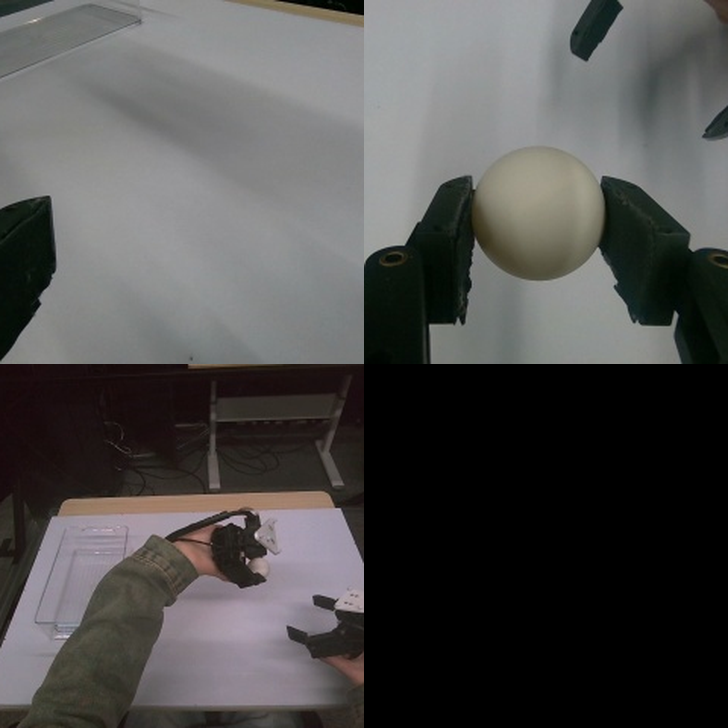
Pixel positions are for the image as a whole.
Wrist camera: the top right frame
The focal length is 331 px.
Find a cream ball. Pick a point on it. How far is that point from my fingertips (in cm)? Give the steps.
Where the fingertips would meet: pixel (536, 204), depth ≈ 11.4 cm
Cream ball: pixel (537, 211), depth ≈ 7.8 cm
Forward = object depth − fingertip depth = 7.8 − 11.4 = -3.6 cm
Right of the fingertips ≈ -0.3 cm
Down from the fingertips ≈ -0.1 cm
Distance = √(forward² + right² + down²) = √((-3.6)² + (-0.3)² + (-0.1)²) = 3.6 cm
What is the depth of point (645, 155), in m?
0.266
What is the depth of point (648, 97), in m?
0.275
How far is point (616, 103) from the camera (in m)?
0.282
